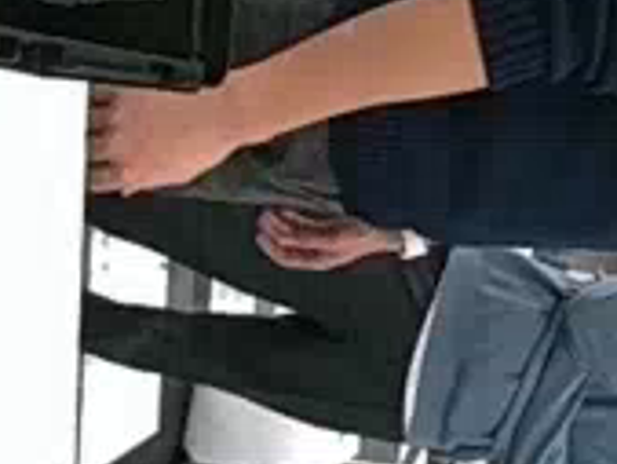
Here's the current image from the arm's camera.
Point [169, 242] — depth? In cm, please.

149.5 centimeters

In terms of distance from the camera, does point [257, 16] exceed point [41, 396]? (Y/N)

Y

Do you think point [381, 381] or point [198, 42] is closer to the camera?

point [198, 42]

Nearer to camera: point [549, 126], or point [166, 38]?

point [166, 38]

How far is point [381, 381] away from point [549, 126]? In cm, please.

82.3 centimeters

